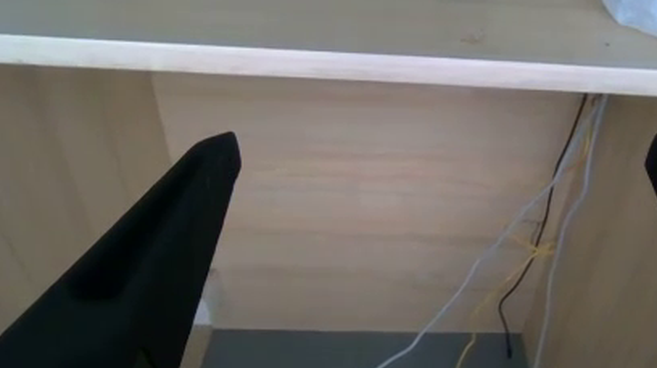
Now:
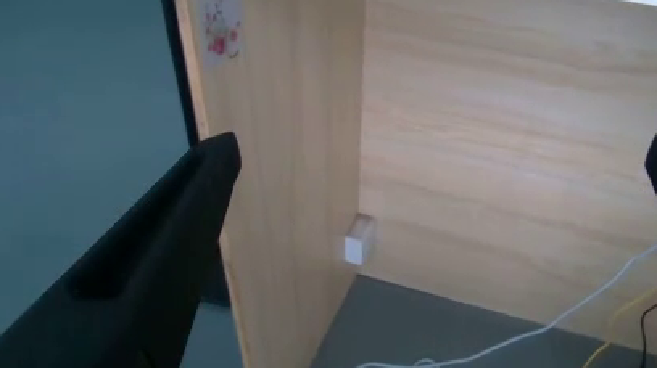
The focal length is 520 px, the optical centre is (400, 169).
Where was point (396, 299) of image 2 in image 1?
[261, 346]
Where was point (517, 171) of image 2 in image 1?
[353, 195]
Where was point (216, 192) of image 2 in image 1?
on the gripper
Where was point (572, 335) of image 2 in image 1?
[441, 335]
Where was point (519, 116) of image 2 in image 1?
[341, 143]
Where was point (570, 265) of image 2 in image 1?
[426, 273]
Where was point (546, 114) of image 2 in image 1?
[368, 137]
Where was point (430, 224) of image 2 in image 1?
[279, 263]
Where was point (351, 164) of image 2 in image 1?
hidden
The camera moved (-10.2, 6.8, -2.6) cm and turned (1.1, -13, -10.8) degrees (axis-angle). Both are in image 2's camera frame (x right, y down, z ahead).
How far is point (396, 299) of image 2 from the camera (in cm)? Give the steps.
Match in image 1: (261, 346)
Lens distortion: small
Without the rotation = (261, 346) rotated by (-1.1, 13, 10.8) degrees = (351, 332)
Shift in x = 351 - 396 = -45 px
Pixels from centre = 351 - 400 = -49 px
Depth = (focal length × move right - pixels from centre × move ahead) / shift = (520 × (-10.2) - (-49) × (-2.6)) / (-45) = (-5304 - 127.4) / (-45) = -5431.4 / (-45) = 120.7 cm
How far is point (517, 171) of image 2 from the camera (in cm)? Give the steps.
Match in image 1: (353, 195)
Lens distortion: small
Without the rotation = (353, 195) rotated by (-1.1, 13, 10.8) degrees = (466, 207)
Shift in x = 466 - 517 = -51 px
Pixels from centre = 466 - 400 = 66 px
Depth = (focal length × move right - pixels from centre × move ahead) / shift = (520 × (-10.2) - 66 × (-2.6)) / (-51) = (-5304 - (-171.6)) / (-51) = -5132.4 / (-51) = 100.6 cm
